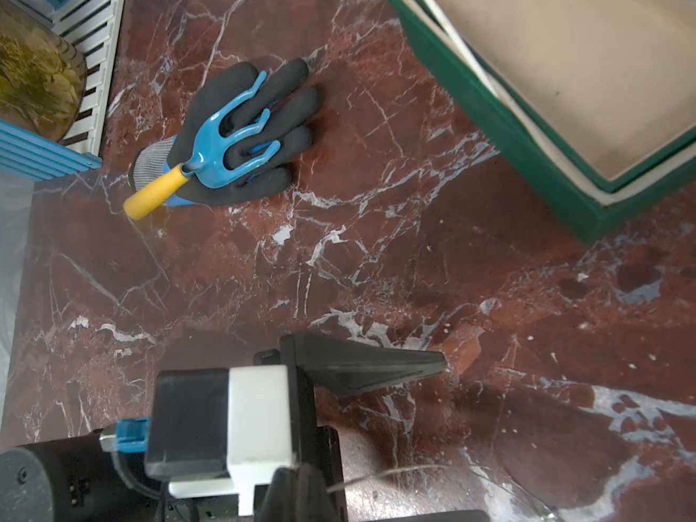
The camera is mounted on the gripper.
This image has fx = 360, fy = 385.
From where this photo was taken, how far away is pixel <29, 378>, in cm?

47.4 centimeters.

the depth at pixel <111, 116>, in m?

Somewhere near 0.463 meters.

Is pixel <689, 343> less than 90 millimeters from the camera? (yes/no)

No.

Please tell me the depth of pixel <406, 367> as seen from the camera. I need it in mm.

It's about 196 millimeters away.

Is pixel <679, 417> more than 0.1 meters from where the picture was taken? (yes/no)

Yes.

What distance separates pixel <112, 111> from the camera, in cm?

That's 46.3 centimeters.

